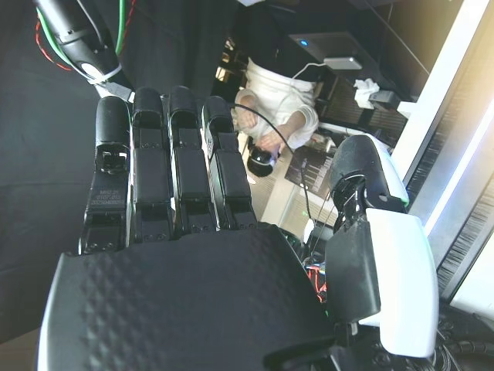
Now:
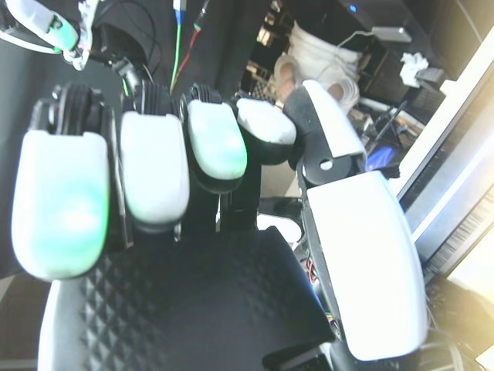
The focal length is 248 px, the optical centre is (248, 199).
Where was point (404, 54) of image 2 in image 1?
[356, 80]
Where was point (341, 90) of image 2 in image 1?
[303, 117]
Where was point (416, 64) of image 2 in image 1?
[368, 88]
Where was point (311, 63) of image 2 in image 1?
[270, 95]
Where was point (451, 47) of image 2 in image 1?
[397, 71]
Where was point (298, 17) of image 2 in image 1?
[251, 54]
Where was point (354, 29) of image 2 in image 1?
[307, 61]
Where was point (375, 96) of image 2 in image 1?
[332, 119]
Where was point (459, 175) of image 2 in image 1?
[440, 196]
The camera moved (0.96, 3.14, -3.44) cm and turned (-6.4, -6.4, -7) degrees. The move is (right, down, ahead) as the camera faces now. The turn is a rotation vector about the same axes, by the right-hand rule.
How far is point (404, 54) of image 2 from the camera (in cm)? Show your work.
In image 1: (356, 80)
Lens distortion: too large to triangulate
Estimated depth: about 91.4 cm
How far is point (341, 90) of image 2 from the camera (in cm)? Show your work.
In image 1: (303, 117)
Lens distortion: small
Corrected for the turn = (303, 117) rotated by (6.4, 6.4, 7) degrees = (348, 91)
Shift in x = 348 - 341 = 7 px, too small to triangulate
Estimated depth: about 136.2 cm
